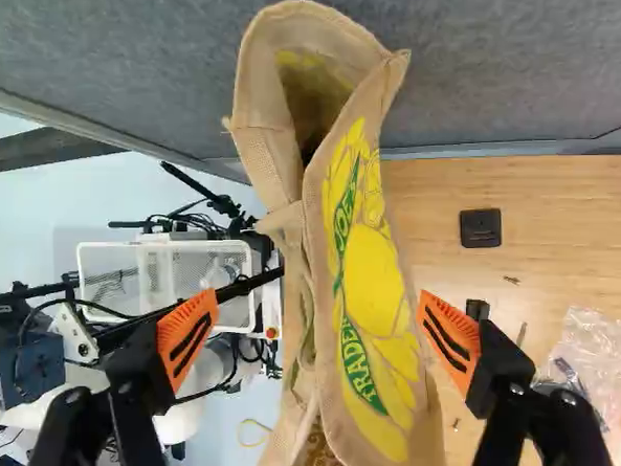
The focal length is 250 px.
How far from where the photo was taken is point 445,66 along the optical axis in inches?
10.21

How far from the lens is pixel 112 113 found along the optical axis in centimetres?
40.1

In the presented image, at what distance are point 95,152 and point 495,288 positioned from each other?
2218mm

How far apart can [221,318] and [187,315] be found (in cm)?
51.2

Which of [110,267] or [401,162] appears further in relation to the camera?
[110,267]

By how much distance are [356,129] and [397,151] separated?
0.311m

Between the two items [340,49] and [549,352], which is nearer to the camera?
[340,49]

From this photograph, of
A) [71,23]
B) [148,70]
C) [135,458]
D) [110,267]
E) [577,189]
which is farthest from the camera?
[110,267]

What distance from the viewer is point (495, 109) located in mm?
344

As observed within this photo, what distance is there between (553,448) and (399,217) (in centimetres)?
41.9

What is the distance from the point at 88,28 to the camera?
8.65 inches

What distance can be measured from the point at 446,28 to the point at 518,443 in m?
0.281

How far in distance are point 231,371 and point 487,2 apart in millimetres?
866

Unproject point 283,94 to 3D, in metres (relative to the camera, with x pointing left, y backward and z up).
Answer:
(0.026, -0.245, 0.132)

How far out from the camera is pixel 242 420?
1.393 m

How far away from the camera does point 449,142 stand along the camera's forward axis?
487 millimetres

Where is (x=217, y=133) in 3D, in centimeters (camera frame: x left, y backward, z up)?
(17.5, -47.9, 18.5)

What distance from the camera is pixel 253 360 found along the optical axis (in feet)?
2.720

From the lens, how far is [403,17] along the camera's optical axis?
20.1cm

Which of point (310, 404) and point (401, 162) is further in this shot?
point (401, 162)

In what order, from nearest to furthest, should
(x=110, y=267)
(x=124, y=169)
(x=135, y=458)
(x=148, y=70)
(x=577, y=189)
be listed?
(x=135, y=458) → (x=148, y=70) → (x=577, y=189) → (x=110, y=267) → (x=124, y=169)

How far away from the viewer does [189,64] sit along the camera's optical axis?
272 millimetres

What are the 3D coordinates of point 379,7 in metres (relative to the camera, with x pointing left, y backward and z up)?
(-0.053, -0.193, 0.173)
